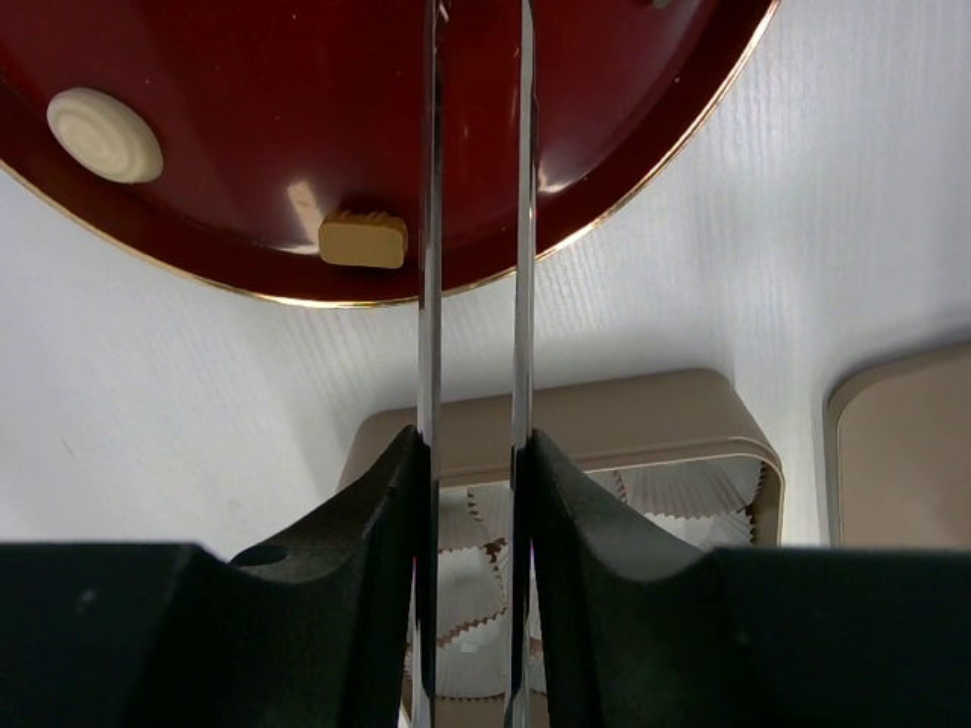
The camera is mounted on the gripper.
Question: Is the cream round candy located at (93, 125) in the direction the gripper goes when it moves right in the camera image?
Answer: No

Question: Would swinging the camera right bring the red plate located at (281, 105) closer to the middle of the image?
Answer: No

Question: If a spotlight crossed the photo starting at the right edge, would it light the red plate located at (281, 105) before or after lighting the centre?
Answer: After

